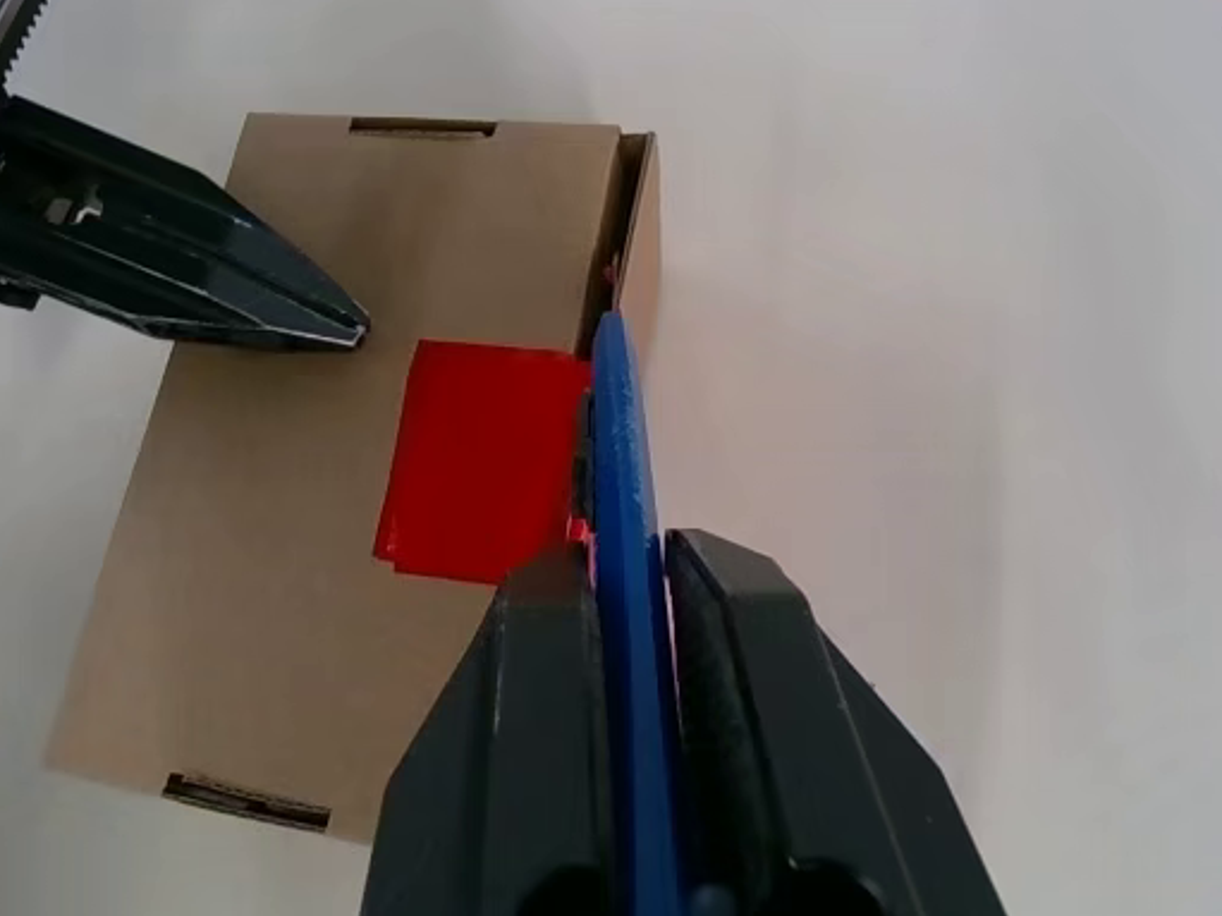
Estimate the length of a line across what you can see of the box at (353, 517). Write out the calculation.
Physical span ≈ 13.5 cm
Opposite edges: (256, 816), (483, 122)
Span in the image = √((483 − 256)² + (816 − 122)²) = 730 px
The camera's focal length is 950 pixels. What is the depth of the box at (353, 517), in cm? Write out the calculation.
Depth = focal length × physical span / span in the image = 950 × 13.5 / 730 = 17.6 cm
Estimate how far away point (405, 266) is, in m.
0.179
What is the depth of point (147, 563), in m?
0.174
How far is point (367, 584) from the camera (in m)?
0.163
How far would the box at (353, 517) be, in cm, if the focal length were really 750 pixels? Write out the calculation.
Depth = focal length × physical span / span in the image = 750 × 13.5 / 730 = 13.9 cm
